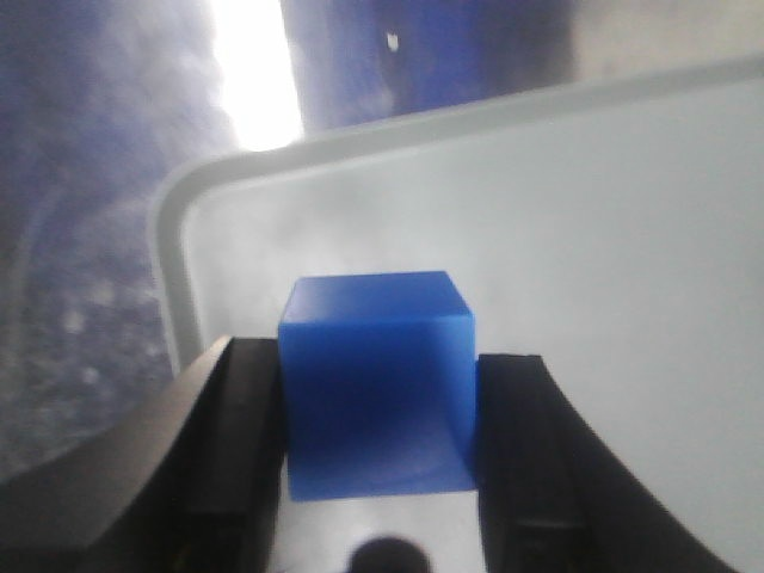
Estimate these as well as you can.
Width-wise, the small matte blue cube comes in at 3.3 centimetres.
